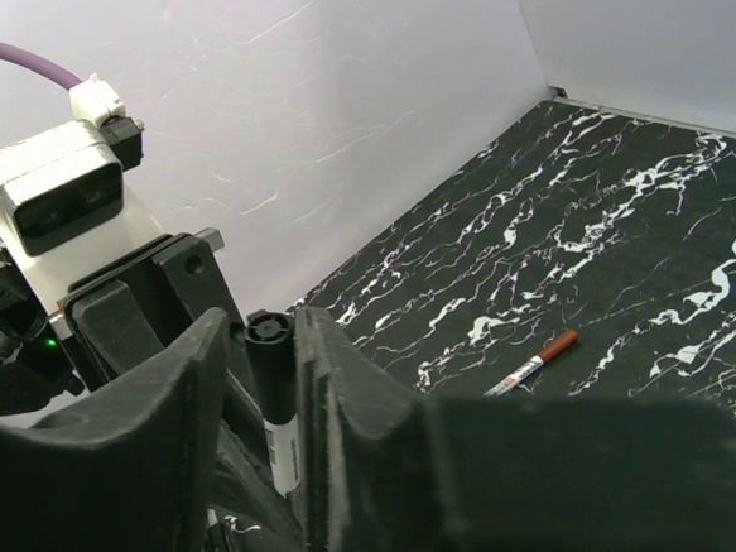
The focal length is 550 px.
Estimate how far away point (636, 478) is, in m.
0.03
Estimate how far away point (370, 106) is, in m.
0.77
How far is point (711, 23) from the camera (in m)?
0.57
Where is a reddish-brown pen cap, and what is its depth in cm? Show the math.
Position in the image: (556, 346)
Edges: (540, 358), (576, 332)
Span in the image = √((576 − 540)² + (358 − 332)²) = 44 px
Physical span ≈ 4.2 cm
Depth = focal length × physical span ÷ span in the image = 550 × 4.2 ÷ 44 = 52.5 cm
